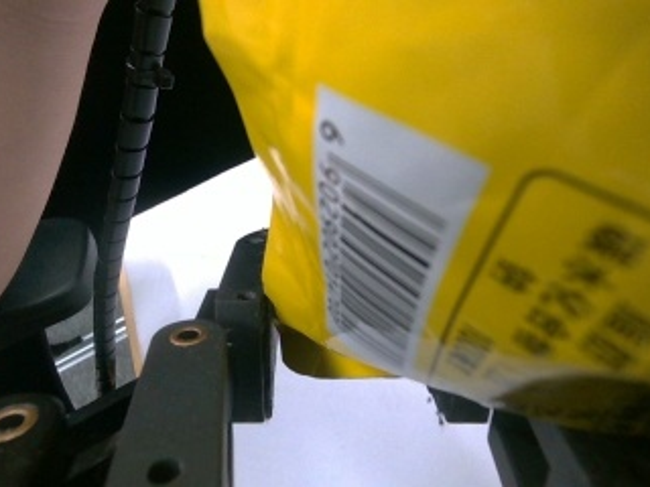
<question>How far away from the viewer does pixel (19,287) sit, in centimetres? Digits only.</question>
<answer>24.1</answer>
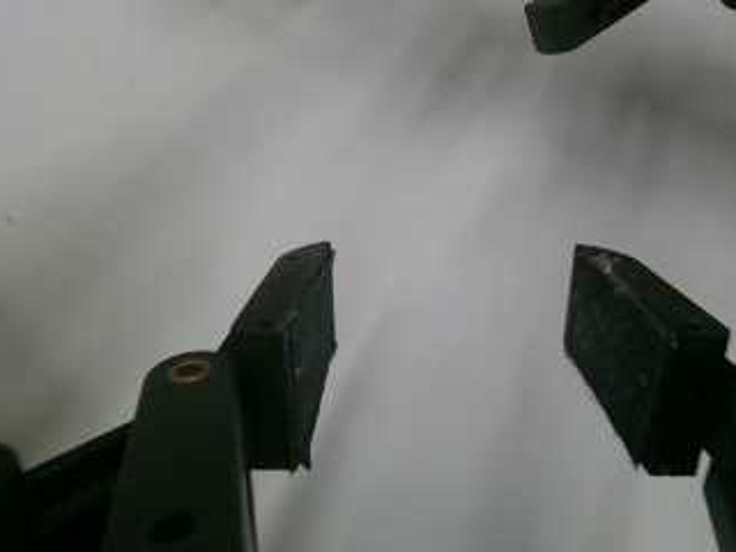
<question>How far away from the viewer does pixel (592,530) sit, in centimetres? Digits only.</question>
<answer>16.4</answer>
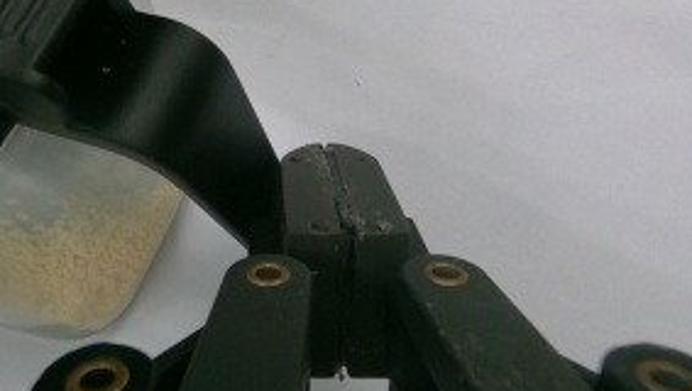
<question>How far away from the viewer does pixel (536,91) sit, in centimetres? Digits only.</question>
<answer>14.5</answer>
